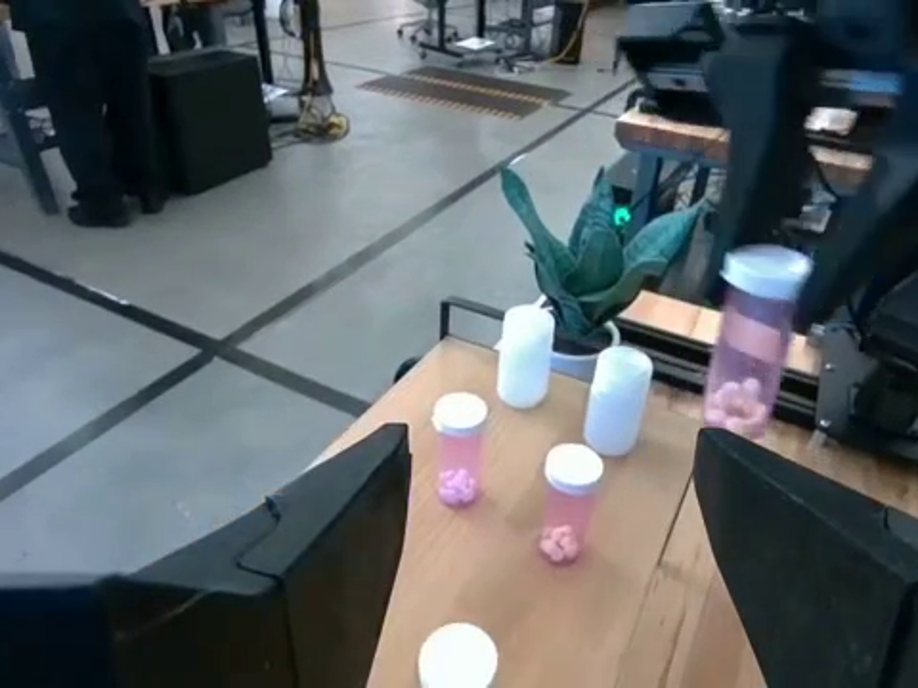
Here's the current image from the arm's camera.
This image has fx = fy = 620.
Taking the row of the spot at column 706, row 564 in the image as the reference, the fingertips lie above it.
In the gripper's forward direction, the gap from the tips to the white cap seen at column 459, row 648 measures 0.07m.
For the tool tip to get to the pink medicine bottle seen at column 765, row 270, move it 0.07m right, 0.01m up and 0.09m forward.
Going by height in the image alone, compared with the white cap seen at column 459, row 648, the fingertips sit higher.
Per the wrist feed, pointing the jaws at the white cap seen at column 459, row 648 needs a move down.
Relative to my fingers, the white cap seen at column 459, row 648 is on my left.
